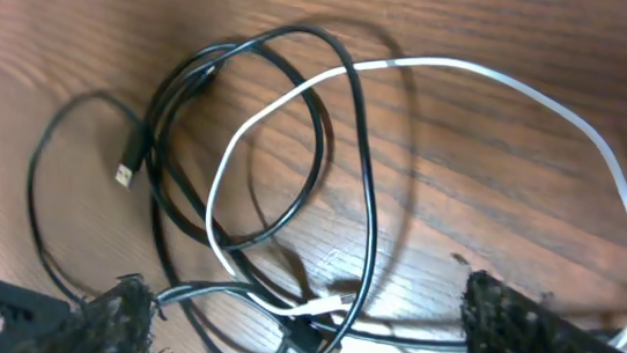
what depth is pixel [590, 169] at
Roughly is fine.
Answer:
The camera is 6 inches from pixel [590, 169].
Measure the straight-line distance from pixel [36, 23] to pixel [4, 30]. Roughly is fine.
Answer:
Estimated: 2 inches.
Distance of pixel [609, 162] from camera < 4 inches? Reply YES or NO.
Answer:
NO
